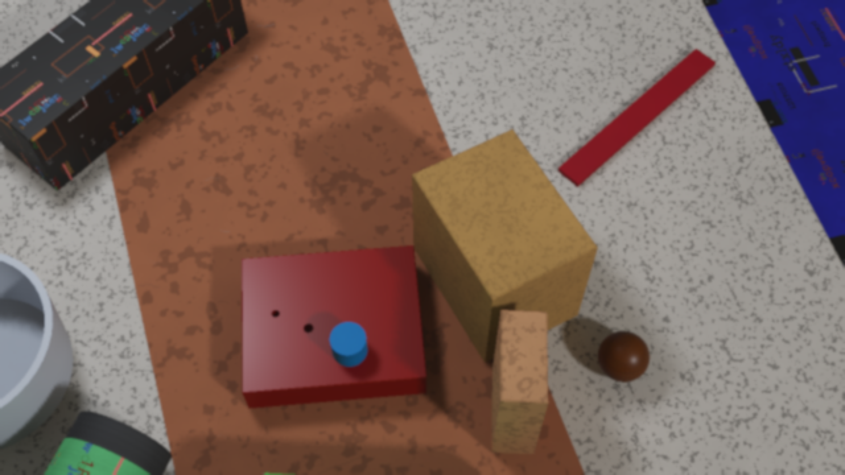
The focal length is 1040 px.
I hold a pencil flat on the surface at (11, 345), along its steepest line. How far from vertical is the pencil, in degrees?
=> roughly 90 deg
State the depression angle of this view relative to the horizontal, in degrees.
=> roughly 61 deg
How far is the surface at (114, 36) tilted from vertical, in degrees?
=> roughly 90 deg
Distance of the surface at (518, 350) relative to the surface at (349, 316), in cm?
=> roughly 11.0 centimeters
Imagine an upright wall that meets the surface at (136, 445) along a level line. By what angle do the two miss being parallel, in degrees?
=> roughly 53 deg
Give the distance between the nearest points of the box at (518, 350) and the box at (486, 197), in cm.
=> roughly 0.5 centimeters
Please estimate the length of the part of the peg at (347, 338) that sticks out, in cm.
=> roughly 1.5 centimeters
